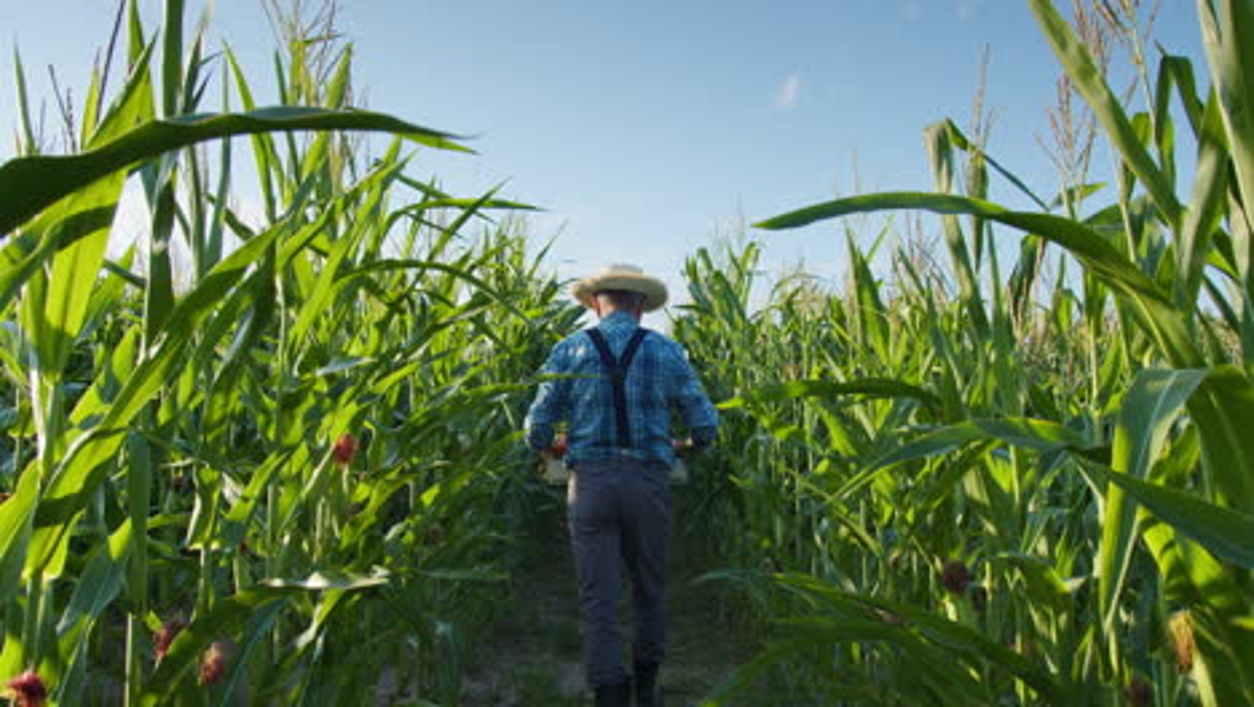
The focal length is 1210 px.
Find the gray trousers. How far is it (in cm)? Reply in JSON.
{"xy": [614, 550], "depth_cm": 468.3}
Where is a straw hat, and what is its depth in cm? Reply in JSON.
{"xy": [620, 282], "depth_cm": 484.7}
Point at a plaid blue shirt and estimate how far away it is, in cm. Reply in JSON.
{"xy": [596, 397], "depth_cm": 467.8}
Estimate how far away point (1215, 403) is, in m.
2.14
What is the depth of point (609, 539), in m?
4.68
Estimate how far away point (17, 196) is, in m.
1.78
